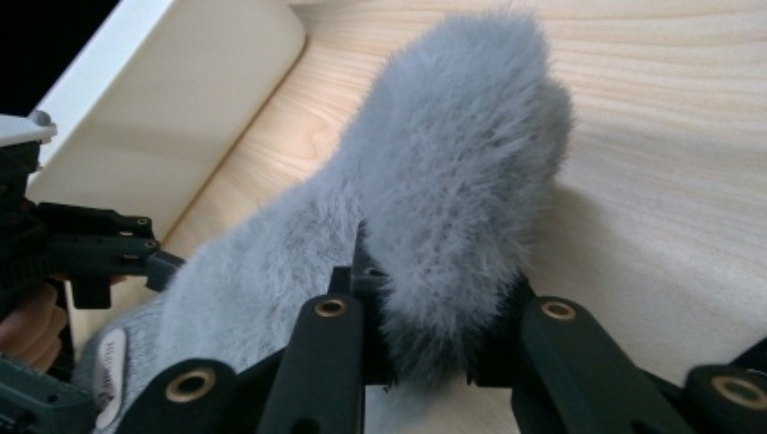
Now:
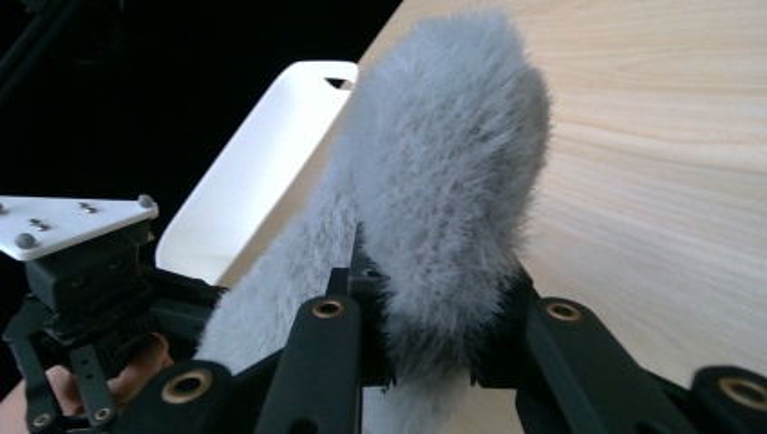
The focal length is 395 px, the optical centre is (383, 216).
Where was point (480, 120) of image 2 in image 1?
moved
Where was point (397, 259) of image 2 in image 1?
moved
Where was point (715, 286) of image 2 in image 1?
[603, 147]
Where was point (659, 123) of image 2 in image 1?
out of view
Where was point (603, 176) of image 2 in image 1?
hidden
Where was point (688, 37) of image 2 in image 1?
out of view
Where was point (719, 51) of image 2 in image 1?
out of view
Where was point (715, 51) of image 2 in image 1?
out of view
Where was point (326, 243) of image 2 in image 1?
moved
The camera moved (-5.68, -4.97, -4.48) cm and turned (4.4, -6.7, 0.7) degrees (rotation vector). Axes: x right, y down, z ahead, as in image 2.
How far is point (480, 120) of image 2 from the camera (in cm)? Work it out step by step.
In image 1: it moved, so can't triangulate
Depth by eye ~ 7.6 cm
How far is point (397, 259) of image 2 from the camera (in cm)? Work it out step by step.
In image 1: it moved, so can't triangulate
Depth by eye ~ 8.0 cm
